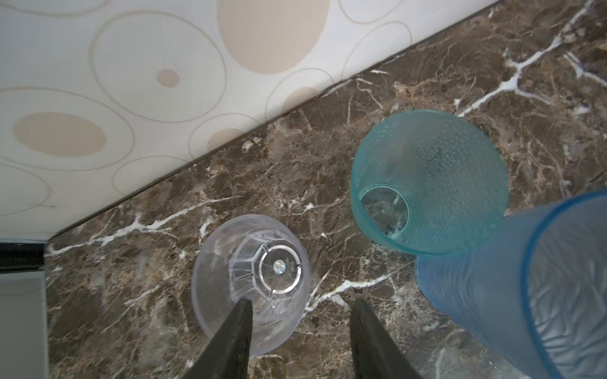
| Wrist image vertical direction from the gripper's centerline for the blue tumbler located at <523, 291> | Up |
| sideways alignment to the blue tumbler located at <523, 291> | Right 8.1 centimetres |
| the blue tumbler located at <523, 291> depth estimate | 7.7 centimetres |
